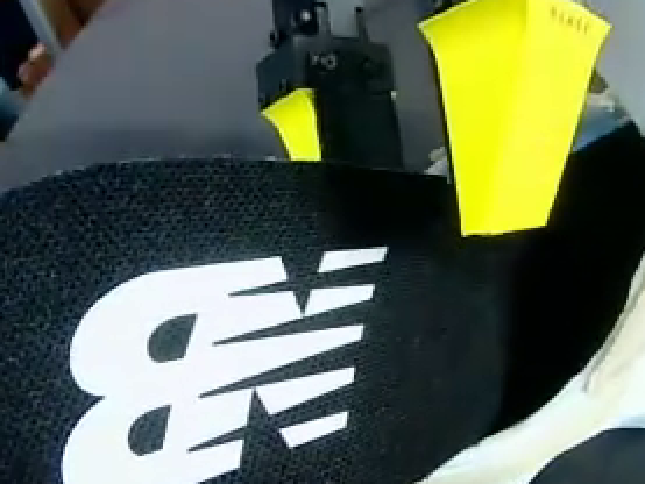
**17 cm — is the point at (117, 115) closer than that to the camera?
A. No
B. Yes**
A

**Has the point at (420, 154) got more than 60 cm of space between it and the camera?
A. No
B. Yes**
A

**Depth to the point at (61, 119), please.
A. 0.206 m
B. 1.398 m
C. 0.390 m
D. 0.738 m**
C

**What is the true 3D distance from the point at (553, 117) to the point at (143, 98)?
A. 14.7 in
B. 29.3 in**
A

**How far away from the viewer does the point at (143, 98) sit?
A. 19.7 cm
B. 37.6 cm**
B

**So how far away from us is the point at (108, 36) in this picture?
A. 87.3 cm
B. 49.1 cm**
B

